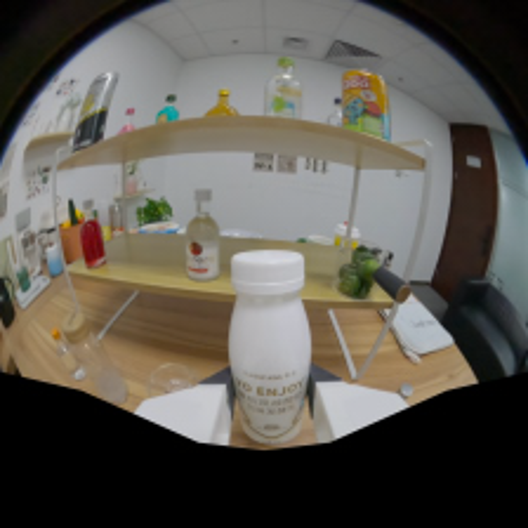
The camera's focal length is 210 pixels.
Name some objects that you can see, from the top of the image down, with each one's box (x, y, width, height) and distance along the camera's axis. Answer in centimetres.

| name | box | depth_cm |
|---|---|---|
| yellow glass bottle | [205, 90, 33, 26] | 23.5 |
| teal bottle | [156, 94, 23, 31] | 23.2 |
| wooden two-tier shelf | [57, 116, 367, 193] | 25.8 |
| white notebook | [391, 295, 64, 59] | 36.9 |
| clear drinking glass | [146, 363, 50, 35] | 20.3 |

